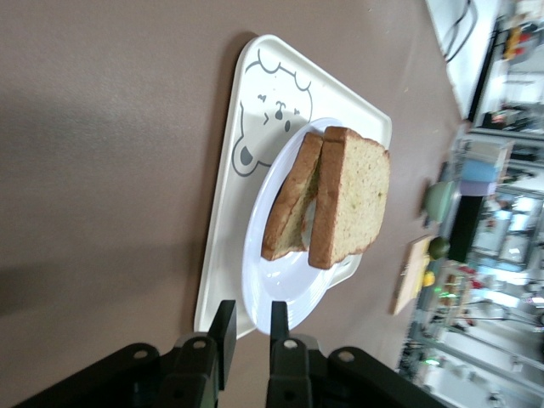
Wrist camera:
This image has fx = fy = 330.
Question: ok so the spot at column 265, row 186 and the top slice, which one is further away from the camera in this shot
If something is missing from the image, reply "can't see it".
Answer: The top slice is the more distant one.

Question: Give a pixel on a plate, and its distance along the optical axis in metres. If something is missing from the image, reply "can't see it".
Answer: column 280, row 289, 0.345 m

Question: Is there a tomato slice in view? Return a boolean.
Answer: false

